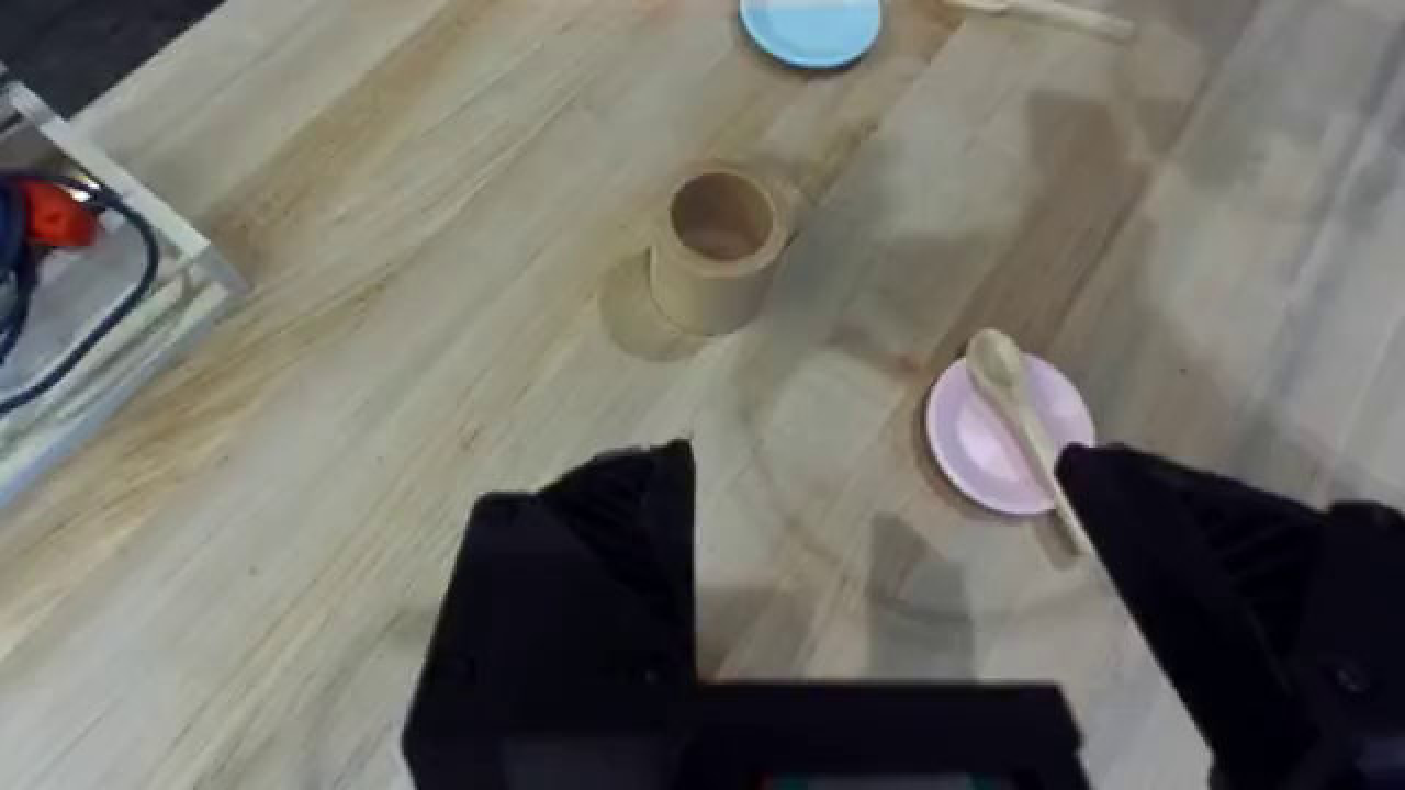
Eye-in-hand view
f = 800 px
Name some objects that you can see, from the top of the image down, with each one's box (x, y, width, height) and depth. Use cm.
1. white tray: [0, 68, 248, 439], 34.7 cm
2. wooden cup: [650, 162, 143, 174], 37.2 cm
3. red plastic part: [20, 180, 79, 68], 31.7 cm
4. wooden spoon: [966, 329, 127, 226], 37.4 cm
5. pink plate: [924, 356, 171, 160], 37.3 cm

